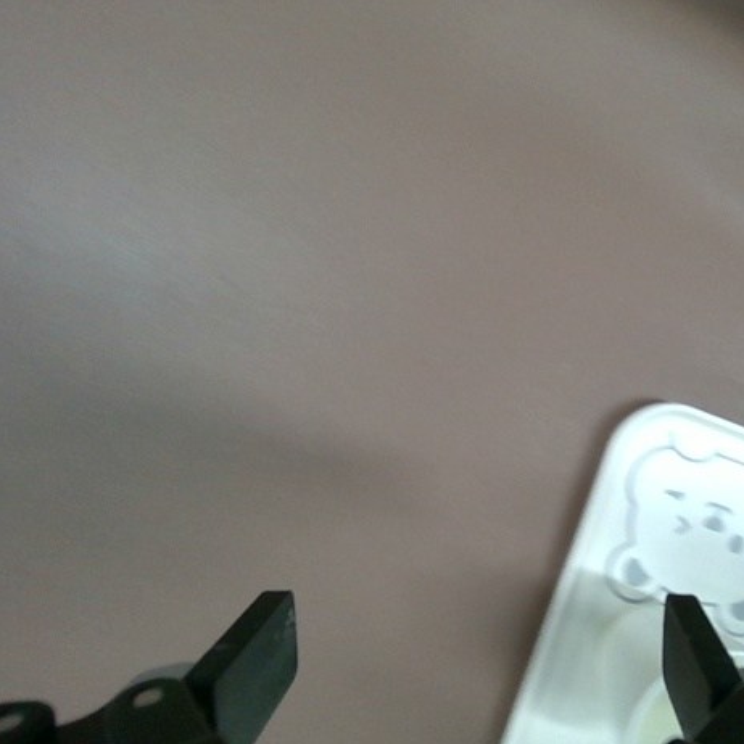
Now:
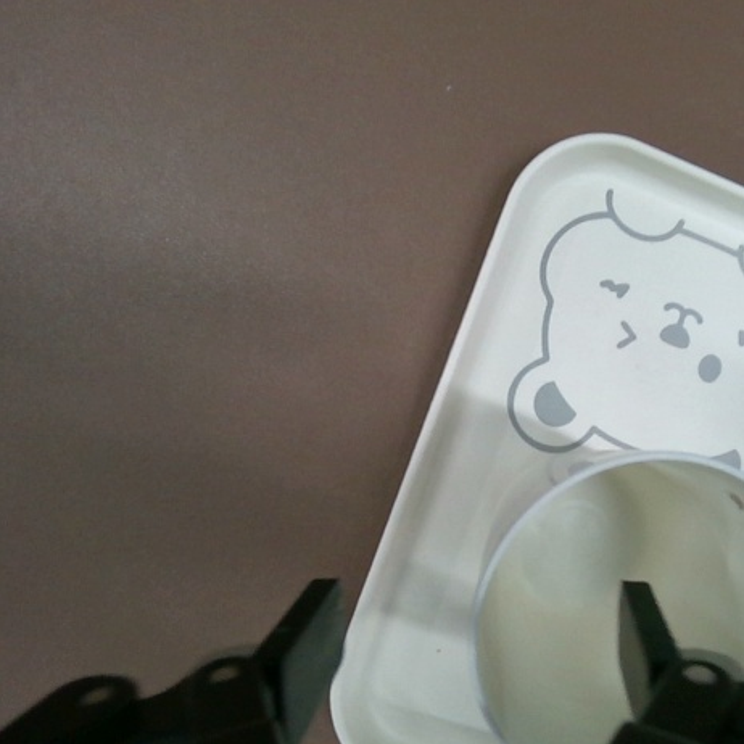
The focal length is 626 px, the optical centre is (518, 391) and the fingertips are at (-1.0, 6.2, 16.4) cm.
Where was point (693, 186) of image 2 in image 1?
[726, 429]
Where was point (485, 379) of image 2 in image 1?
[592, 558]
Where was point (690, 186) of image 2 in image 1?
[725, 430]
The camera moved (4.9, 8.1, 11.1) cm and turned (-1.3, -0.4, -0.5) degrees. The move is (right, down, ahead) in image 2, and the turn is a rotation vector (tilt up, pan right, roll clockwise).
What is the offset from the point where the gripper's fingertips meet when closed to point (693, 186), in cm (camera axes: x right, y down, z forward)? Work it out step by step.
In image 1: (726, 429)
Lens distortion: small
Without the rotation = (726, 429) rotated by (1.3, 0.4, 0.5) degrees = (730, 417)
Shift in y = 417 - 186 = 231 px
Pixels from centre = 417 - 391 = 26 px
Depth = (focal length · move down - pixels from centre · move ahead) / shift = (626 · 8.1 - 26 · 11.1) / 231 = (5070.6 - 288.6) / 231 = 4782 / 231 = 20.7 cm
Right of the camera = (x - centre x) · depth / focal length = (693 - 518) · 20.7 / 626 = 5.8 cm
Down from the camera = (y - centre y) · depth / focal length = (186 - 391) · 20.7 / 626 = -6.8 cm
Offset = (right, down, depth) - fingertips = (5.8, -6.8, 20.7) - (-1.0, 6.2, 16.4) = (6.8, -13.0, 4.3) cm
Between the fingers? no
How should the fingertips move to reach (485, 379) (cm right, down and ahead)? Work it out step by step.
In image 1: (592, 558)
Lens distortion: small
Without the rotation = (592, 558) rotated by (1.3, 0.4, 0.5) degrees = (595, 544)
Shift in y = 544 - 379 = 165 px
Pixels from centre = 544 - 391 = 153 px
Depth = (focal length · move down - pixels from centre · move ahead) / shift = (626 · 8.1 - 153 · 11.1) / 165 = (5070.6 - 1698.3) / 165 = 3372.3 / 165 = 20.4 cm
Right of the camera = (x - centre x) · depth / focal length = (485 - 518) · 20.4 / 626 = -1.1 cm
Down from the camera = (y - centre y) · depth / focal length = (379 - 391) · 20.4 / 626 = -0.4 cm
Offset = (right, down, depth) - fingertips = (-1.1, -0.4, 20.4) - (-1.0, 6.2, 16.4) = (-0.1, -6.6, 4.0) cm
Between the fingers? no
